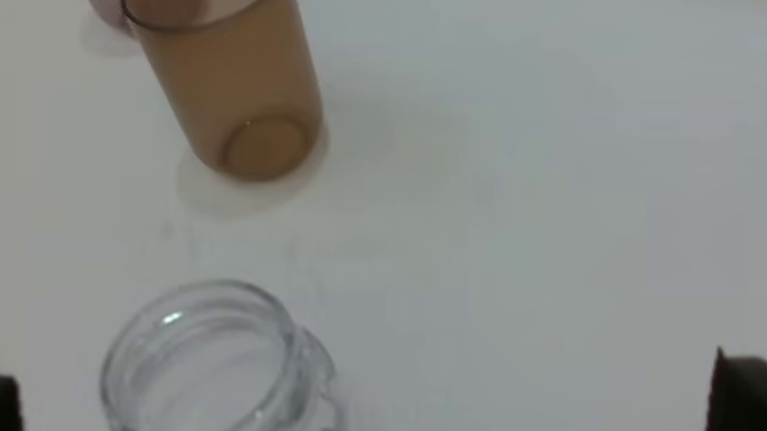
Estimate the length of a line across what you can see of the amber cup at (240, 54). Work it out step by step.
Physical size: about 6.2 cm
Opposite edges: (157, 75), (305, 38)
Apparent size = sqrt((305 - 157)^2 + (75 - 38)^2) = 153 px
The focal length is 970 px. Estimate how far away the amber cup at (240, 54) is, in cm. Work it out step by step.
Depth = focal length * physical size / apparent size = 970 * 6.2 / 153 = 39.3 cm
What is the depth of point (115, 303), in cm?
40.2
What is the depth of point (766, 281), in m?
0.340
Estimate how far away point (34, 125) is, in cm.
49.8
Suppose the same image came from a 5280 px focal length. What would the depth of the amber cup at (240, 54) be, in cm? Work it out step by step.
Depth = focal length * physical size / apparent size = 5280 * 6.2 / 153 = 214.0 cm
